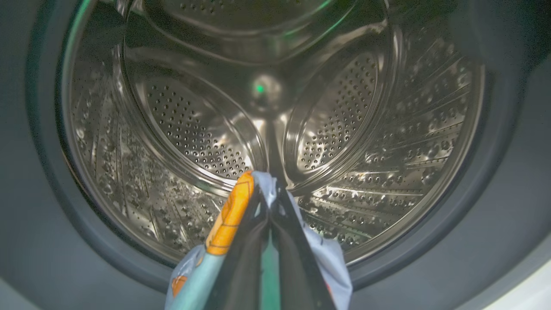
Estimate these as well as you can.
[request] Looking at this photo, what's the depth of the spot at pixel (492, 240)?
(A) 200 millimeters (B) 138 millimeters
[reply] (B) 138 millimeters
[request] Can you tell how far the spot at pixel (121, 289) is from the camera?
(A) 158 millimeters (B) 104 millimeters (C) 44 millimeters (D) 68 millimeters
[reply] (A) 158 millimeters
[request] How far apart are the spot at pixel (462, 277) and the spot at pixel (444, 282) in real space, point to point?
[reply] 15 millimeters
